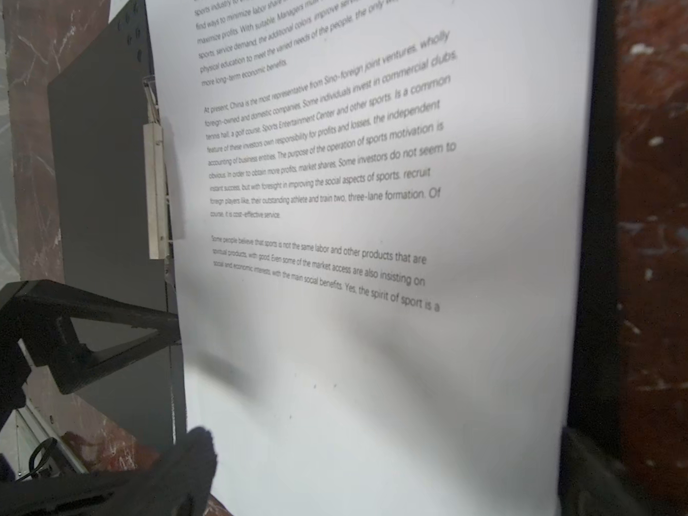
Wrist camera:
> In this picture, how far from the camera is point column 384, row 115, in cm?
12.1 cm
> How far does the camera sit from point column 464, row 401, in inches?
4.3 in
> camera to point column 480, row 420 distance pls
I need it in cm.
10.7 cm
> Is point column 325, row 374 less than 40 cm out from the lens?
Yes
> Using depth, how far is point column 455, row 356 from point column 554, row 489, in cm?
4.3 cm
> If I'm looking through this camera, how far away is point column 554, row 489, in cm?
9.4 cm
